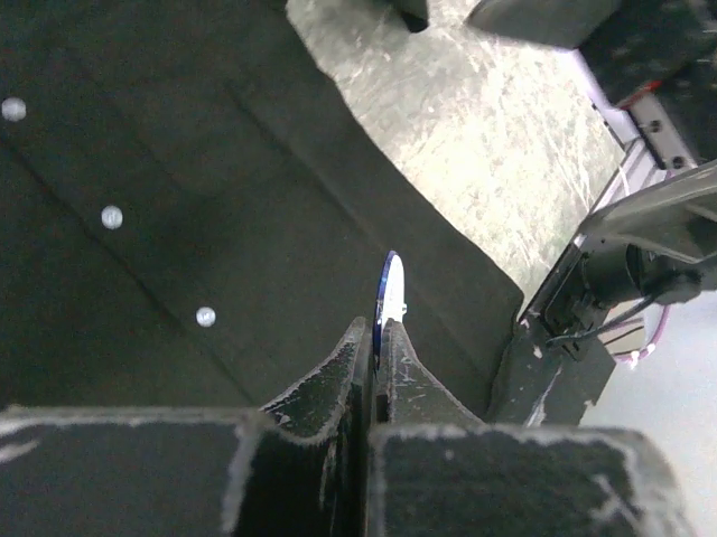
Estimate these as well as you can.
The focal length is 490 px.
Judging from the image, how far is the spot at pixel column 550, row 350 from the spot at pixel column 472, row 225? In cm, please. 15.0 centimetres or so.
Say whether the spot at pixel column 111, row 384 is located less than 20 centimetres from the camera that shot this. no
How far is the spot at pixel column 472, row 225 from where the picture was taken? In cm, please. About 47.1 centimetres from the camera.
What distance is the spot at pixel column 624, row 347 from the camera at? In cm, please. Somewhere near 52.1 centimetres.
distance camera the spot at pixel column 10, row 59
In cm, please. The depth is 31.6 centimetres.
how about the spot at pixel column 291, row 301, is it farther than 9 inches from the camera yes
